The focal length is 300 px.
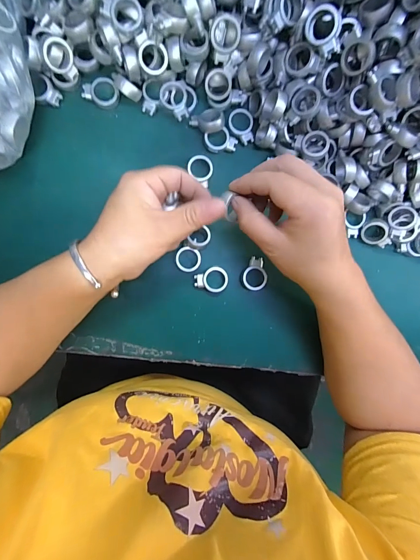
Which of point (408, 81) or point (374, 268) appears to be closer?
point (408, 81)

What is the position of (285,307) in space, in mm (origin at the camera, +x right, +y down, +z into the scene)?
(82, 29, 321)

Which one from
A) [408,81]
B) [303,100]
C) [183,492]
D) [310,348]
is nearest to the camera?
[183,492]

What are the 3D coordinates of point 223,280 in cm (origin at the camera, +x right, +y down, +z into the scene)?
(1.4, 0.1, 30.7)

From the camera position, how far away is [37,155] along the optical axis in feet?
0.956

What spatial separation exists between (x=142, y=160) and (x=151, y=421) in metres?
0.246

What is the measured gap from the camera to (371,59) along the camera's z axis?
246 mm

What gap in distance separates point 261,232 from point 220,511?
20.3 cm

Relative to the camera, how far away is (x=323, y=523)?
19.0cm

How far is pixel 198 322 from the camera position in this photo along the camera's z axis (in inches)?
12.29

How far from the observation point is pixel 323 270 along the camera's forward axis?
0.225 meters

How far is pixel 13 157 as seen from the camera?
257 mm

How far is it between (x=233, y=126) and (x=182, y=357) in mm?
244

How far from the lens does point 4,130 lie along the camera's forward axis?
0.245 meters

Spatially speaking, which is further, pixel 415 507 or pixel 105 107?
pixel 105 107

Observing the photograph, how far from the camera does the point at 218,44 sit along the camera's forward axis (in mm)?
257

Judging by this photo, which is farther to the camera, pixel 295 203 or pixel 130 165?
pixel 130 165

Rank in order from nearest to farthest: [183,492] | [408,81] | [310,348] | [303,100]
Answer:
[183,492] < [408,81] < [303,100] < [310,348]

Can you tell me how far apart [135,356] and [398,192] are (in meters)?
0.314

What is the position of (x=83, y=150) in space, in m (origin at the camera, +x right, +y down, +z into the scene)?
(-0.126, -0.128, 0.295)

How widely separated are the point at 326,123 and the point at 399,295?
0.206 metres

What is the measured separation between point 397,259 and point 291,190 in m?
0.197

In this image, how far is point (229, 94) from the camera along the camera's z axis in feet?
0.957
